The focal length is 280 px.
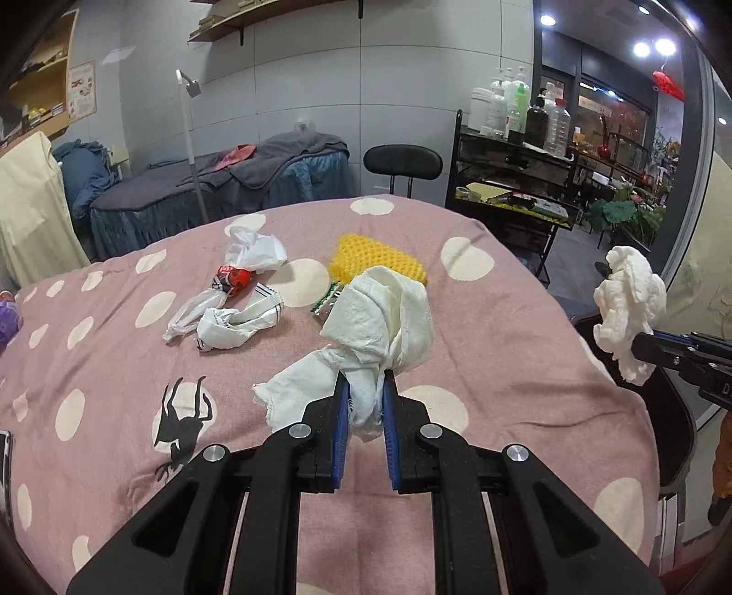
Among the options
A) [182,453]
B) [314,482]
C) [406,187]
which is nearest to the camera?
[314,482]

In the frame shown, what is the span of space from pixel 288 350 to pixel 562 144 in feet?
2.749

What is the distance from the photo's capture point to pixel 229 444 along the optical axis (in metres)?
0.158

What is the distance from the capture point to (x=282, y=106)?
43.58 inches

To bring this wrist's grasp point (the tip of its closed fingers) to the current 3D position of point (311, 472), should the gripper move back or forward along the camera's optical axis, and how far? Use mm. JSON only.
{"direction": "back", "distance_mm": 63}

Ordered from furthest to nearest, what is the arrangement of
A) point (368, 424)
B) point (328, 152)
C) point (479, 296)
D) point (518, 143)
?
point (328, 152) > point (518, 143) > point (479, 296) > point (368, 424)

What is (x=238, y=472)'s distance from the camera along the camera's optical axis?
6.6cm

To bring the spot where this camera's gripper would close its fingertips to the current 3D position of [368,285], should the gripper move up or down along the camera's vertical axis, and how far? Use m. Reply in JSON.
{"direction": "up", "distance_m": 0.044}

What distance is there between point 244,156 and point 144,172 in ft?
5.141

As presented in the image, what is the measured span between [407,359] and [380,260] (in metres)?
0.159

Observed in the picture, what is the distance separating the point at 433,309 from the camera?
281mm

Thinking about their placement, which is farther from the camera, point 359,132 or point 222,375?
point 359,132

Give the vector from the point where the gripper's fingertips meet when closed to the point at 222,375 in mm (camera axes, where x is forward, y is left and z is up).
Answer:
(75, 119, -22)

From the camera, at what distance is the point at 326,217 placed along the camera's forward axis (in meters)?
0.391

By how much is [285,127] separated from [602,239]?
356.7cm

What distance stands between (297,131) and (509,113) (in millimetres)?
978

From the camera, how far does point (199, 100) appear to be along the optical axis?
3.808 feet

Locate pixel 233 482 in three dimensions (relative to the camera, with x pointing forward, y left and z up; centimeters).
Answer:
(6.3, 3.9, -5.0)

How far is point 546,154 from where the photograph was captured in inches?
21.60

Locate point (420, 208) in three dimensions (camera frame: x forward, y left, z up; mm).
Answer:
(408, -82, 152)

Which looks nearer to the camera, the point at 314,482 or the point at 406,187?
the point at 314,482

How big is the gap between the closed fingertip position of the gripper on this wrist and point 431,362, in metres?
0.137

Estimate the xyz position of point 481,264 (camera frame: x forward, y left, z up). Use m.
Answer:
(0.299, -0.130, 0.049)

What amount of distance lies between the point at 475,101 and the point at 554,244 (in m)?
2.200

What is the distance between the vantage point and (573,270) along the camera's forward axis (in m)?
1.924

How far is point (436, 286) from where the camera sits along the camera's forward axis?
288mm

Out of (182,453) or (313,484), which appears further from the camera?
(182,453)
